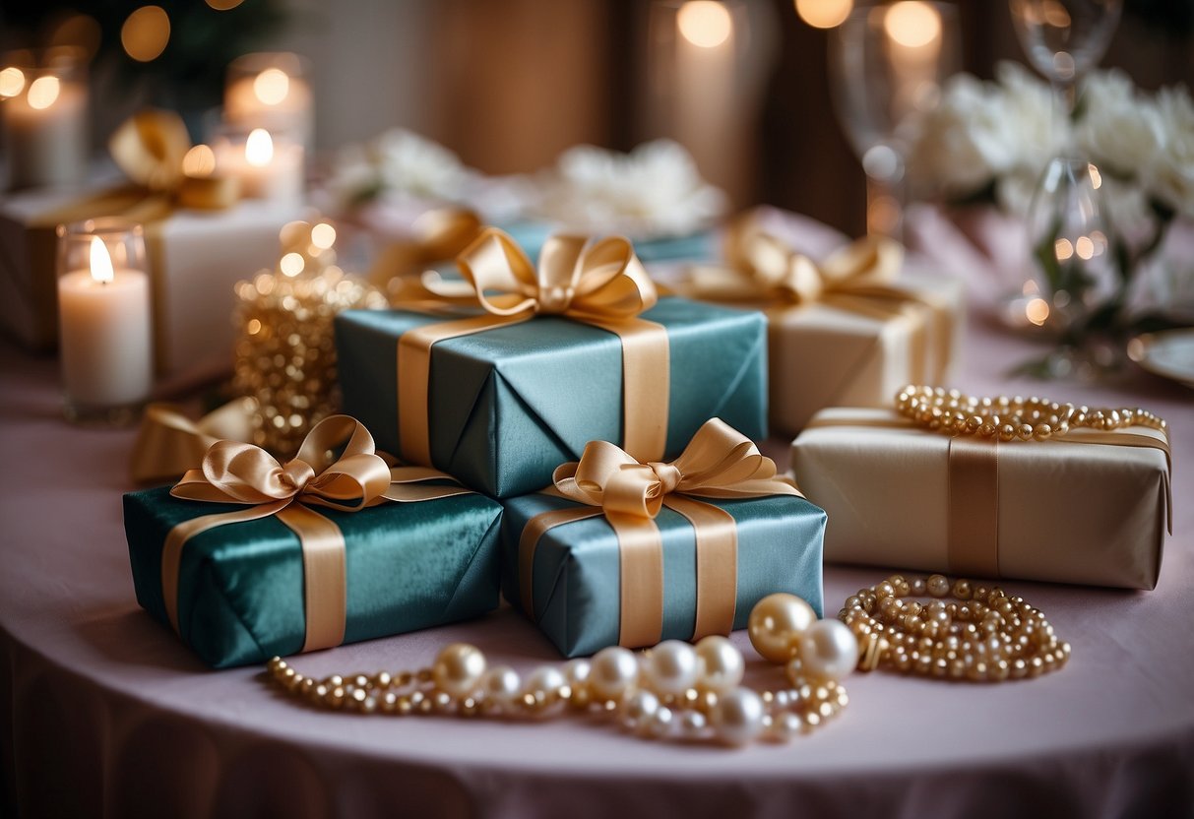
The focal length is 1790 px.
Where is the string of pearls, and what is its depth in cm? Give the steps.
Pixel: (627, 684)
Edge pixels: (279, 684), (851, 670)
Apparent span = √((851 - 279)² + (684 - 670)²) = 572 px
Real span ≈ 22.5 cm
Distance from the camera = focal length × real span / apparent span = 1790 × 22.5 / 572 = 70.4 cm
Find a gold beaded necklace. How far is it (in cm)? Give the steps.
Pixel: (1010, 415)
Edge pixels: (896, 409), (1163, 425)
Apparent span = √((1163 - 896)² + (425 - 409)²) = 267 px
Real span ≈ 12.5 cm
Distance from the camera = focal length × real span / apparent span = 1790 × 12.5 / 267 = 83.8 cm
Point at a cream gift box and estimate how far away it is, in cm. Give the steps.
Pixel: (986, 498)
Edge pixels: (796, 480), (1169, 523)
Apparent span = √((1169 - 796)² + (523 - 480)²) = 375 px
Real span ≈ 16.9 cm
Distance from the camera = focal length × real span / apparent span = 1790 × 16.9 / 375 = 80.7 cm
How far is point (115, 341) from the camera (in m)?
0.989
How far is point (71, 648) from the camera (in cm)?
74.0
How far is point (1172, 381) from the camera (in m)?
1.049
